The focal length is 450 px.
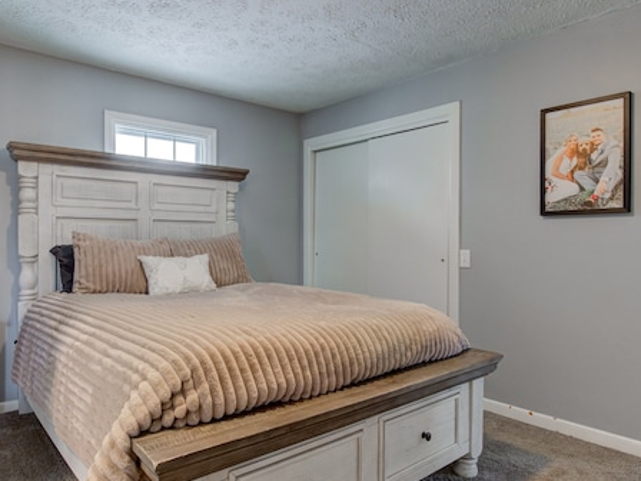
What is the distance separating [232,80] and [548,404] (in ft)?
10.0

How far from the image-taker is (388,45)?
2939 mm

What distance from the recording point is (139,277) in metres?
2.67

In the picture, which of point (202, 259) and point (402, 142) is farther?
point (402, 142)

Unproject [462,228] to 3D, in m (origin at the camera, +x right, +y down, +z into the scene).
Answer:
(0.95, -0.08, 3.18)

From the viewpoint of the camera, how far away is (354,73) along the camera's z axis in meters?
3.40

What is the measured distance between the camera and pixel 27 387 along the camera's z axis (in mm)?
2051

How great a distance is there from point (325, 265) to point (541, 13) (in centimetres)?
245

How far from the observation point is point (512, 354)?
9.53 ft

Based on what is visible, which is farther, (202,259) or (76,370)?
(202,259)

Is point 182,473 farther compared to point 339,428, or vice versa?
point 339,428

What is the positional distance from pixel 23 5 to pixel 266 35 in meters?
1.29

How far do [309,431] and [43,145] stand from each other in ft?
8.22

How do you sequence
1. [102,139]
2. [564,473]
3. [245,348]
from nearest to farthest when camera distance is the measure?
[245,348] → [564,473] → [102,139]

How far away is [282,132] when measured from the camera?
4.29 metres

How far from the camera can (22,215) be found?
2624 millimetres

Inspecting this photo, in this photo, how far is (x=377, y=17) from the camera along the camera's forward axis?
8.48 feet

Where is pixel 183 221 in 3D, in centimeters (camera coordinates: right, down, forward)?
(-105, -15, 339)

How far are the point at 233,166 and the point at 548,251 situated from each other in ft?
8.11

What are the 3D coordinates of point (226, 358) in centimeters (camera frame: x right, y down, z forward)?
(-28, 34, 128)

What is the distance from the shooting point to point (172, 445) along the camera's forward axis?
1.06m

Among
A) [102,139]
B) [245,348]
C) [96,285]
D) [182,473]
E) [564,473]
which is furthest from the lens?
[102,139]

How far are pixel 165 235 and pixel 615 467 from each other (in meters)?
2.99
